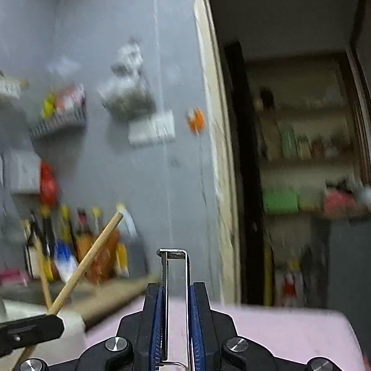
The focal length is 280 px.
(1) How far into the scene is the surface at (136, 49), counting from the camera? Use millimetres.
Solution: 930 millimetres
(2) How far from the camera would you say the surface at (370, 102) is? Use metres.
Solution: 1.538 metres
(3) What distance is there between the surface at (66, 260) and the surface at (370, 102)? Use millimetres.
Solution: 2003 millimetres
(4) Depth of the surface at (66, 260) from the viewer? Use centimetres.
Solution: 85.1 centimetres
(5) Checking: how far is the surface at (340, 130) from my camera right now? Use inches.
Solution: 73.6 inches
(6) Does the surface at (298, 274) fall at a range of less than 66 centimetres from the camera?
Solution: no
